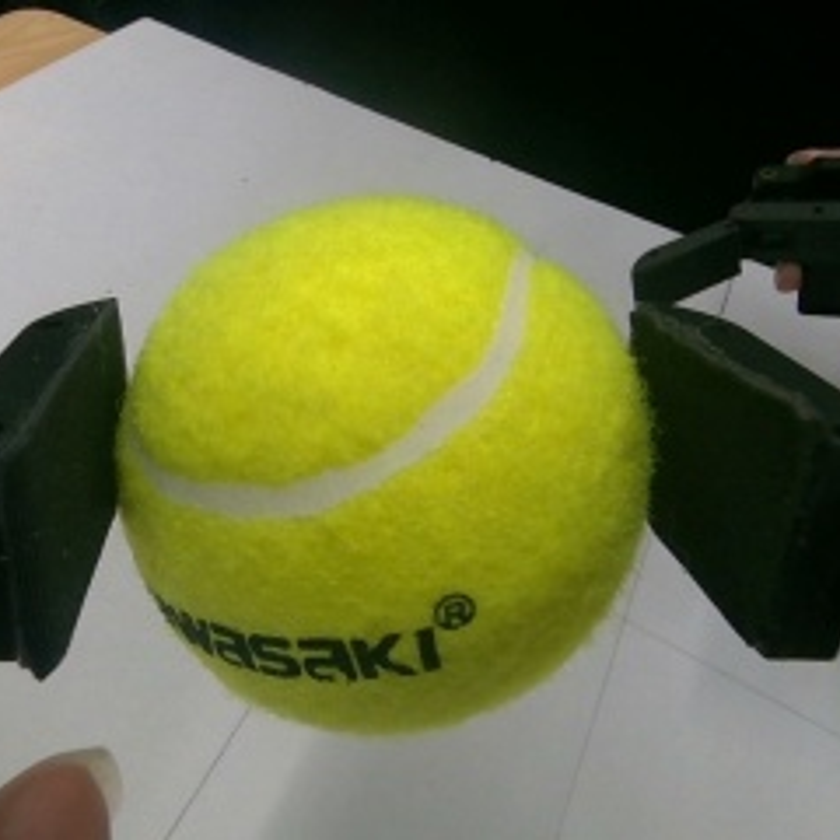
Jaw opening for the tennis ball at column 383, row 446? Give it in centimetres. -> 5.5 centimetres
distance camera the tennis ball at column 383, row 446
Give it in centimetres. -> 6.4 centimetres
